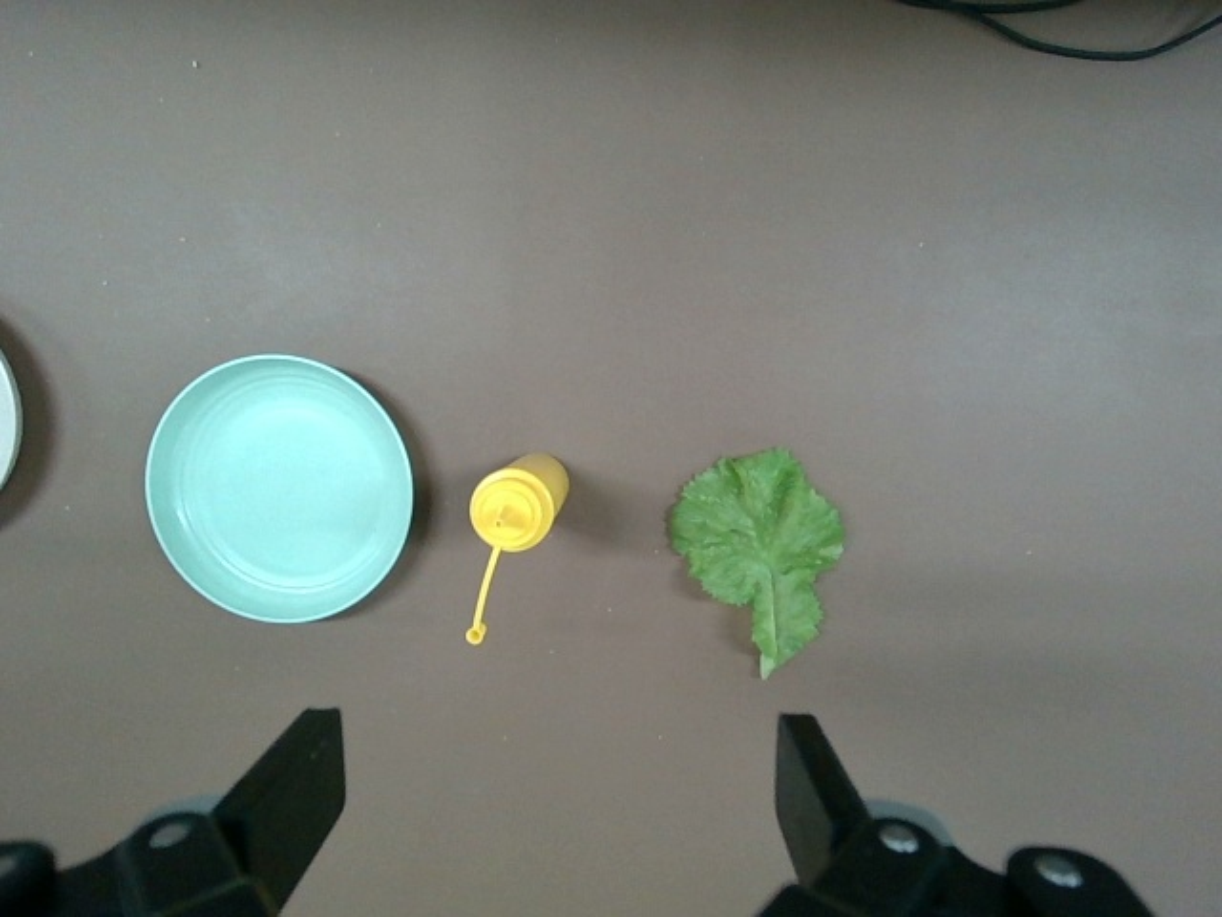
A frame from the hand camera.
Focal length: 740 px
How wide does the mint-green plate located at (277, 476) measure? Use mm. Probably around 197 mm.
